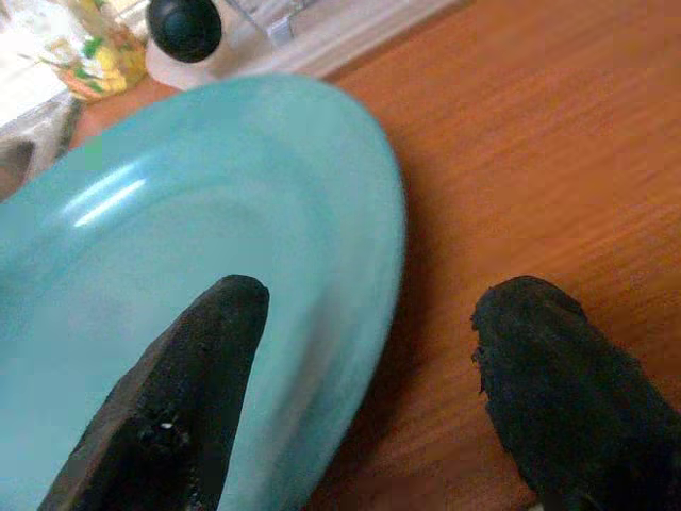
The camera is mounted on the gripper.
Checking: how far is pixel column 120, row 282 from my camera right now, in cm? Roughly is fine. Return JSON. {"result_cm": 19}
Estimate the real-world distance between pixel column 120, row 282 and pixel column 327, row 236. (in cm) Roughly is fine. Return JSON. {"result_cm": 11}
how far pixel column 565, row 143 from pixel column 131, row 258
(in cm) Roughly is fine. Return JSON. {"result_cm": 19}
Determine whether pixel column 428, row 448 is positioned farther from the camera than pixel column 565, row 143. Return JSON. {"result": false}
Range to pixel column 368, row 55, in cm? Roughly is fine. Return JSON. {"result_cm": 23}
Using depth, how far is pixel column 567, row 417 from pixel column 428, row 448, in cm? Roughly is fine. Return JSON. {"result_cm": 4}
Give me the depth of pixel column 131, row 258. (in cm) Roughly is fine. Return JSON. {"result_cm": 20}
